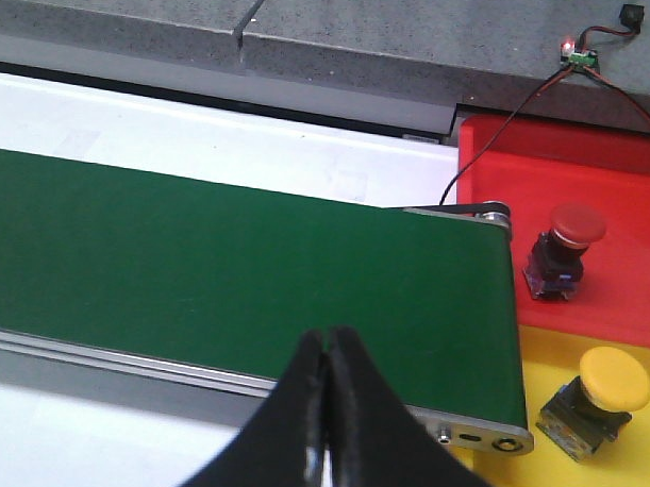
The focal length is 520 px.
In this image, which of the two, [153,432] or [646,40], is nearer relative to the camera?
[153,432]

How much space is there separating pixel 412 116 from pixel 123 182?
0.982 ft

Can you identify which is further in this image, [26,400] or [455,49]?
[455,49]

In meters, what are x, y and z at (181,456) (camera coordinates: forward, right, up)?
(0.332, -0.089, -0.132)

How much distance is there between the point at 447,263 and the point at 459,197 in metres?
0.12

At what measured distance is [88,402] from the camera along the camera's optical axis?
352 mm

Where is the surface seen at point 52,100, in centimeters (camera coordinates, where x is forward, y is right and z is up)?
(58.4, -30.3, 15.9)

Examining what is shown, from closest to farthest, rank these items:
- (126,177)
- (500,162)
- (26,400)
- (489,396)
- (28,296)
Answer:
1. (489,396)
2. (28,296)
3. (26,400)
4. (126,177)
5. (500,162)

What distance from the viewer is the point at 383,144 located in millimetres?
554

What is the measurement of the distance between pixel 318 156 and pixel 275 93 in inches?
3.45

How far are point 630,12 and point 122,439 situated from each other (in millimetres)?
616

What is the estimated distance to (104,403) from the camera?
0.35 meters

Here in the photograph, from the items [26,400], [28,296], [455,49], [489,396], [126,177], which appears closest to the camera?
[489,396]

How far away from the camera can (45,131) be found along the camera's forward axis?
21.57 inches

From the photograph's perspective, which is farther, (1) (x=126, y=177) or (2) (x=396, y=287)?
(1) (x=126, y=177)

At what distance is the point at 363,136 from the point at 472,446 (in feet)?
1.16

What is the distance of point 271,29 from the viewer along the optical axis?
1.658 feet

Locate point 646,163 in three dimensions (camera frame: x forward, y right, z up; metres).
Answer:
(0.516, 0.316, 0.079)

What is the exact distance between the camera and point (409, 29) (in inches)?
20.54

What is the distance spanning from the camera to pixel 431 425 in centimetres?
28.6

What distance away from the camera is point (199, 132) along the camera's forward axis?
1.830 ft

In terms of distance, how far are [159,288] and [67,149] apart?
28.4 cm

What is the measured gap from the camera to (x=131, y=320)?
0.31 metres
